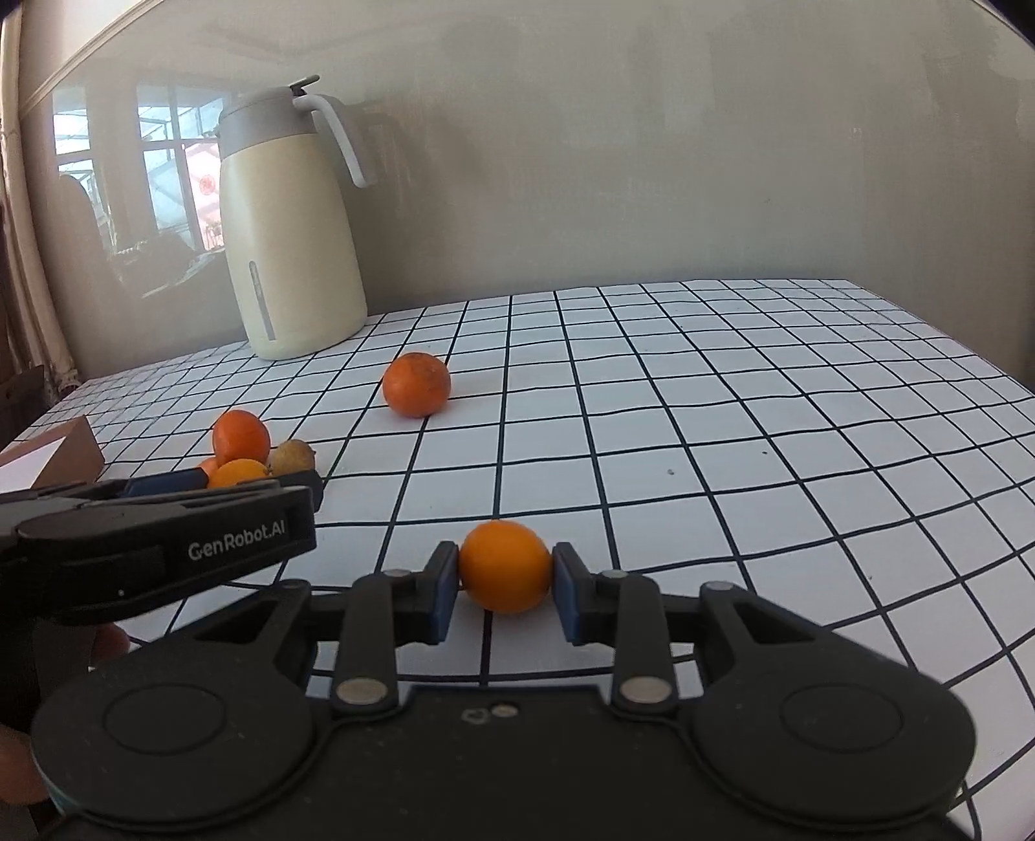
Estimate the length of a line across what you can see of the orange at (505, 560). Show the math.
Actual size ≈ 2.8 cm
Edge pixels: (505, 520), (505, 614)
Apparent size = 614 - 520 = 94 px
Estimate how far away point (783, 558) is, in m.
0.16
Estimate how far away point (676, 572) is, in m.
0.16
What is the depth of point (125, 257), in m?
0.50
